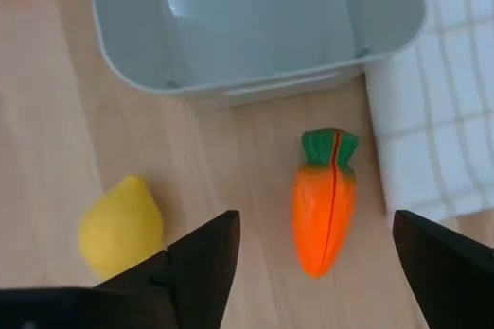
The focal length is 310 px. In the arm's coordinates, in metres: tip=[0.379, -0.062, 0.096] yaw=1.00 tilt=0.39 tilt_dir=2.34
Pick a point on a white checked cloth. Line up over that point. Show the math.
White checked cloth: at (482, 93)
Spot straight below the gripper: (299, 210)
Gap right in the image ≈ 0.126 m
Gap up in the image ≈ 0.076 m
Image right, in the arm's axes = (cos(yaw), sin(yaw)) = (cos(1.00), sin(1.00)) = (0.540, 0.841)
Image up, in the arm's axes = (-sin(yaw), cos(yaw)) = (-0.841, 0.540)
Move = gap right * image right + gap up * image up = 0.126 * (0.540, 0.841) + 0.076 * (-0.841, 0.540) = (0.004, 0.147) m
Goal = tip + move = (0.379, -0.062) + (0.004, 0.147) = (0.383, 0.085) m
Length of the move = sqrt(0.004^2 + 0.147^2) = 0.147 m
Lined up before moving (within 0.02 m)? 0.147 >= 0.02, so no
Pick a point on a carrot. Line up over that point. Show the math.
Carrot: at (324, 188)
Spot straight below the gripper: (299, 210)
Gap right in the image ≈ 0.014 m
Gap up in the image ≈ 0.012 m
Image right, in the arm's axes = (cos(yaw), sin(yaw)) = (cos(1.00), sin(1.00)) = (0.540, 0.841)
Image up, in the arm's axes = (-sin(yaw), cos(yaw)) = (-0.841, 0.540)
Move = gap right * image right + gap up * image up = 0.014 * (0.540, 0.841) + 0.012 * (-0.841, 0.540) = (-0.003, 0.018) m
Goal = tip + move = (0.379, -0.062) + (-0.003, 0.018) = (0.376, -0.044) m
Length of the move = sqrt((-0.003)^2 + 0.018^2) = 0.018 m
Lined up before moving (within 0.02 m)? 0.018 < 0.02, so yes
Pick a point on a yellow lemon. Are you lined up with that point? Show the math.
Yellow lemon: at (120, 237)
Spot straight below the gripper: (299, 210)
Gap right in the image ≈ -0.096 m
Gap up in the image ≈ -0.013 m
Image right, in the arm's axes = (cos(yaw), sin(yaw)) = (cos(1.00), sin(1.00)) = (0.540, 0.841)
Image up, in the arm's axes = (-sin(yaw), cos(yaw)) = (-0.841, 0.540)
Move = gap right * image right + gap up * image up = -0.096 * (0.540, 0.841) + (-0.013) * (-0.841, 0.540) = (-0.041, -0.088) m
Goal = tip + move = (0.379, -0.062) + (-0.041, -0.088) = (0.338, -0.150) m
Length of the move = sqrt((-0.041)^2 + (-0.088)^2) = 0.097 m
Lined up (within 0.02 m)? 0.097 >= 0.02, so no
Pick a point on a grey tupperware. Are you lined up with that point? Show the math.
Grey tupperware: at (246, 50)
Spot straight below the gripper: (299, 210)
Gap right in the image ≈ -0.031 m
Gap up in the image ≈ 0.102 m
Image right, in the arm's axes = (cos(yaw), sin(yaw)) = (cos(1.00), sin(1.00)) = (0.540, 0.841)
Image up, in the arm's axes = (-sin(yaw), cos(yaw)) = (-0.841, 0.540)
Move = gap right * image right + gap up * image up = -0.031 * (0.540, 0.841) + 0.102 * (-0.841, 0.540) = (-0.103, 0.029) m
Goal = tip + move = (0.379, -0.062) + (-0.103, 0.029) = (0.276, -0.033) m
Length of the move = sqrt((-0.103)^2 + 0.029^2) = 0.107 m
Lined up (within 0.02 m)? 0.107 >= 0.02, so no
